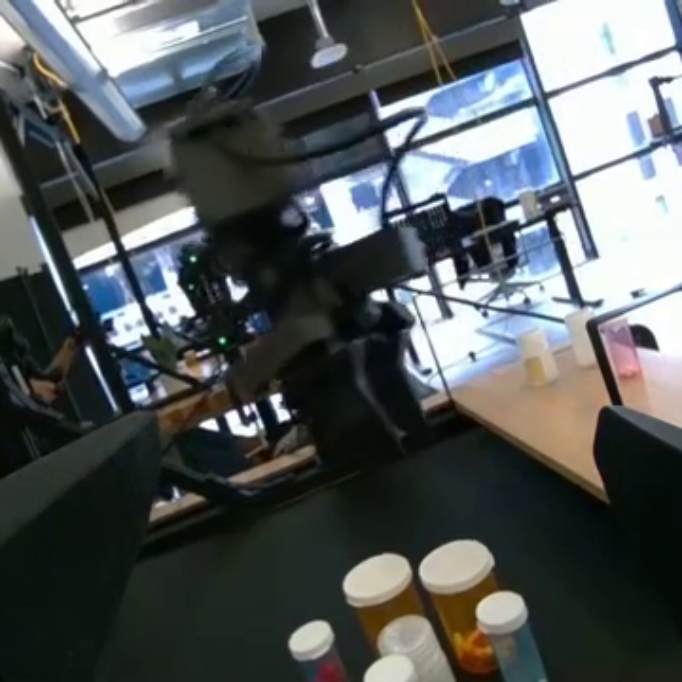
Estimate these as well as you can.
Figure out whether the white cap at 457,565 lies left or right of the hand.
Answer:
With respect to the fingers, the white cap at 457,565 is located on the right.
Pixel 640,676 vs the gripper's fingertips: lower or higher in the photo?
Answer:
Pixel 640,676 is lower in the photo.
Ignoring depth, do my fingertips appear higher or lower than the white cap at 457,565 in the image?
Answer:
The fingertips are higher in the image.
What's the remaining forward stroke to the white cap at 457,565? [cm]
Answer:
The white cap at 457,565 lies ahead of the gripper tips, along the gripper axis, by 20 centimetres.
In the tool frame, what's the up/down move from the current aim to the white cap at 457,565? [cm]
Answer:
In the wrist camera image, the vertical offset of the white cap at 457,565 from the gripper's pointing line is 20 centimetres down.
